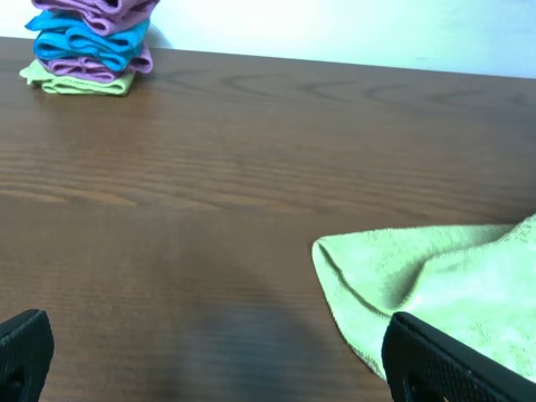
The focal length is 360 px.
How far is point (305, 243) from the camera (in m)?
0.304
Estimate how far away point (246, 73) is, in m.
0.535
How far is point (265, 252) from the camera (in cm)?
29.4
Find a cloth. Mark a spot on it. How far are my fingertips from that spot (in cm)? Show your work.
Where the fingertips would meet: at (211, 330), depth ≈ 9.5 cm
Cloth: at (67, 85), depth ≈ 43.7 cm
Forward = object depth - fingertip depth = 43.7 - 9.5 = 34.2 cm
Right of the fingertips ≈ -17.7 cm
Down from the fingertips ≈ -17.4 cm
Distance = sqrt(forward^2 + right^2 + down^2) = sqrt(34.2^2 + (-17.7)^2 + (-17.4)^2) = 42.3 cm
